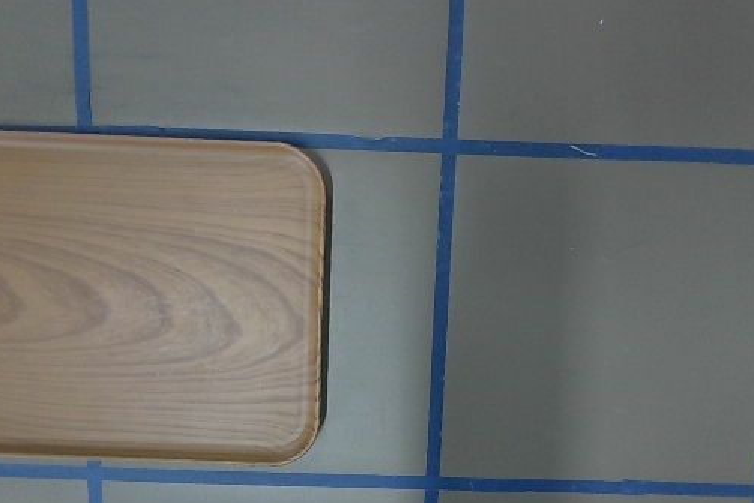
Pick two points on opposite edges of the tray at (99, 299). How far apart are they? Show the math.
True span ≈ 22.3 cm
Edge pixels: (114, 457), (127, 139)
Apparent span = √((127 − 114)² + (457 − 139)²) = 318 px
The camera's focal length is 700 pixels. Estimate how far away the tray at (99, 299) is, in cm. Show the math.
Depth = focal length × true span / apparent span = 700 × 22.3 / 318 = 49.1 cm
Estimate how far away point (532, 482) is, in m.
0.506
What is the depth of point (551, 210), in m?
0.476
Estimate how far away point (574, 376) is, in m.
0.494
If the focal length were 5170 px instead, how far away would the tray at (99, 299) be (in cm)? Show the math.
Depth = focal length × true span / apparent span = 5170 × 22.3 / 318 = 362.6 cm
